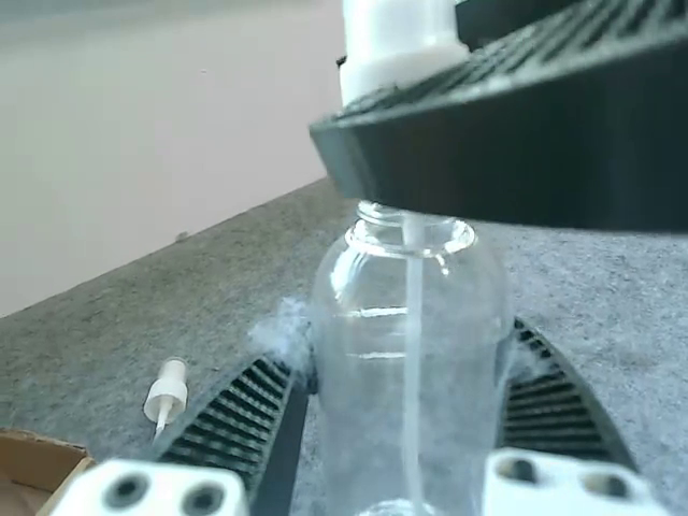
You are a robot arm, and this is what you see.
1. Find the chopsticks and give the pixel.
not in this picture
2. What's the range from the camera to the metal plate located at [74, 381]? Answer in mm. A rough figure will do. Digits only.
not in frame
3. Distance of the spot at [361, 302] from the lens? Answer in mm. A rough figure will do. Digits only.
100
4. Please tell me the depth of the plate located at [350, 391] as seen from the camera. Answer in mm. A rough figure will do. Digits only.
not visible
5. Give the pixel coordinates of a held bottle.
[409, 356]
